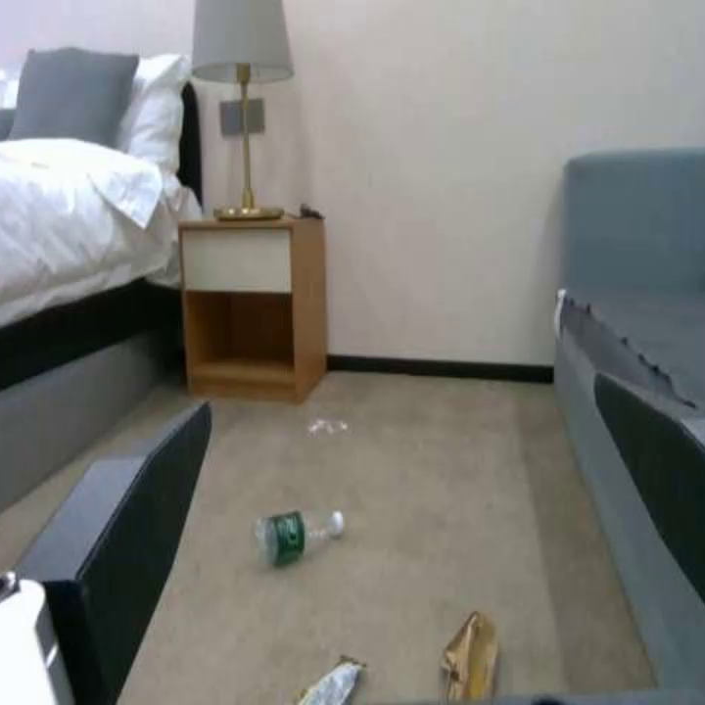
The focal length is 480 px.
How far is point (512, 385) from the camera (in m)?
1.663
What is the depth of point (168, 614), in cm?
76.8
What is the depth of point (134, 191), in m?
1.268
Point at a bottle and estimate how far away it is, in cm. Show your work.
Position in the image: (286, 537)
Opposite edges: (259, 544), (344, 527)
Size in pixels = sqrt((344 - 259)^2 + (544 - 527)^2) = 87 px
True size ≈ 16.6 cm
Depth = focal length * true size / size in pixels = 480 * 16.6 / 87 = 91.6 cm
